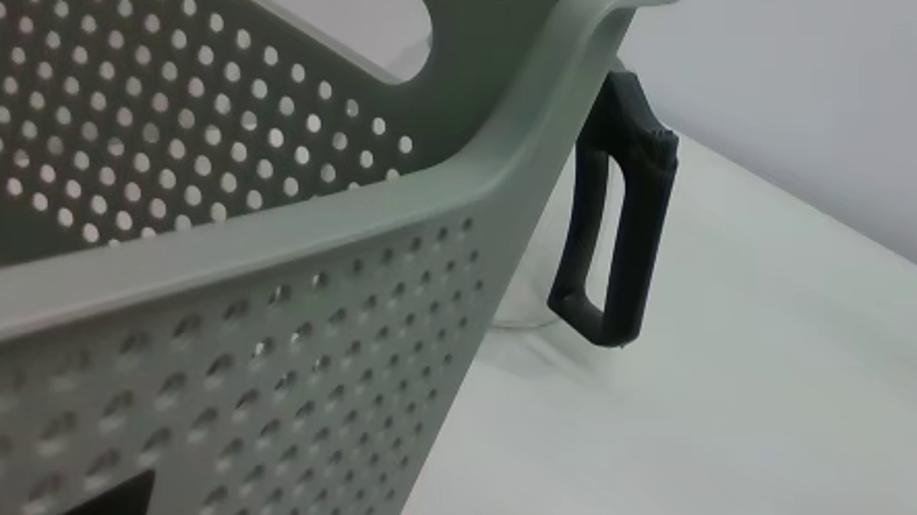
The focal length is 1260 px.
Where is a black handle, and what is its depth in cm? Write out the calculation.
Pixel: (622, 133)
Edge pixels: (586, 337), (642, 88)
Size in the image = √((642 − 586)² + (337 − 88)²) = 255 px
True size ≈ 10.2 cm
Depth = focal length × true size / size in the image = 1260 × 10.2 / 255 = 50.4 cm
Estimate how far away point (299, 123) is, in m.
0.35
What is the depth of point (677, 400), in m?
0.55
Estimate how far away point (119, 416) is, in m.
0.18
